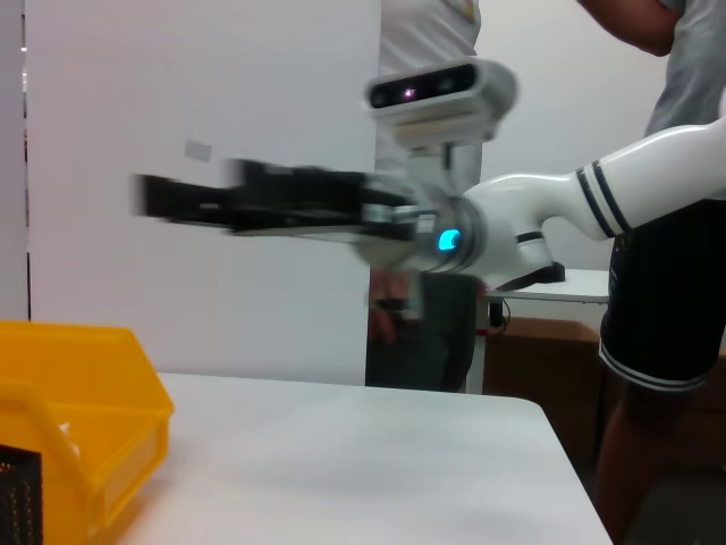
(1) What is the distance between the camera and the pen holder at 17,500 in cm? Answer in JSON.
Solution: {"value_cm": 30.8}
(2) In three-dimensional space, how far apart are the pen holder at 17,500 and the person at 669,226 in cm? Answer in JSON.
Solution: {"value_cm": 97.1}
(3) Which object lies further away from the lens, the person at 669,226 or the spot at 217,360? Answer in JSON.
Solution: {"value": "person at 669,226"}
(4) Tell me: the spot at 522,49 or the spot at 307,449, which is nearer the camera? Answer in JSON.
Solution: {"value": "spot at 307,449"}
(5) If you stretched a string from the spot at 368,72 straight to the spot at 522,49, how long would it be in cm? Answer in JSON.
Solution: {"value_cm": 202.8}
